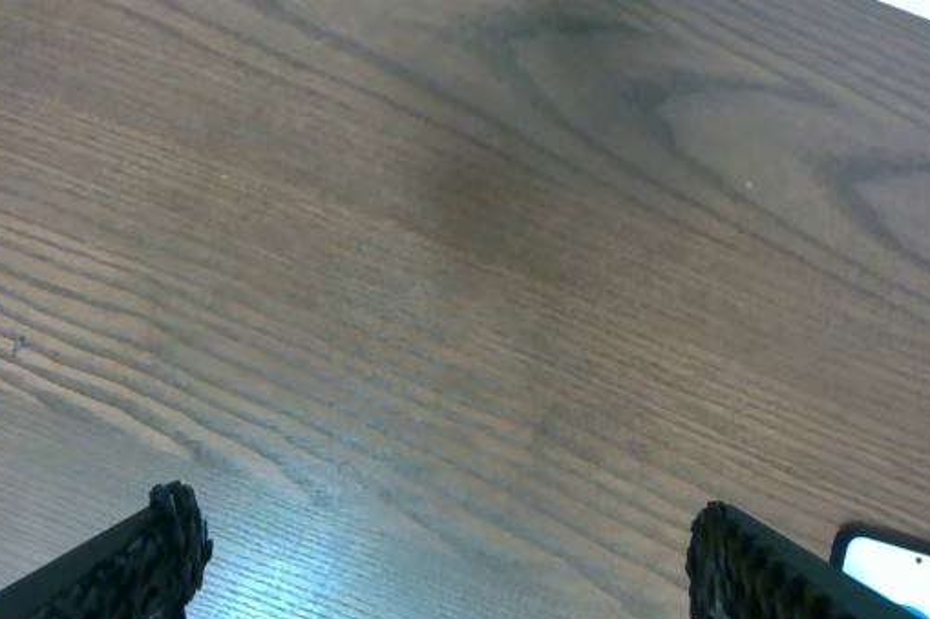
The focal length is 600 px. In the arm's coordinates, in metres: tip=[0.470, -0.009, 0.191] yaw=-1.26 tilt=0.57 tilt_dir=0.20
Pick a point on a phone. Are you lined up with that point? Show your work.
Phone: at (927, 576)
Going straight down, the gripper lands at: (415, 444)
Gap right in the picture ≈ 0.250 m
Gap up in the picture ≈ -0.062 m
Picture right, in the arm's axes = (cos(yaw), sin(yaw)) = (cos(-1.26), sin(-1.26)) = (0.306, -0.952)
Picture up, in the arm's axes = (-sin(yaw), cos(yaw)) = (0.952, 0.306)
Move = gap right × picture right + gap up × picture up = 0.250 × (0.306, -0.952) + (-0.062) × (0.952, 0.306) = (0.017, -0.257) m
Target = tip + move = (0.470, -0.009) + (0.017, -0.257) = (0.487, -0.266) m
Distance to move = √(0.017² + (-0.257)²) = 0.258 m
Lined up (within 0.02 m)? 0.258 ≥ 0.02, so no
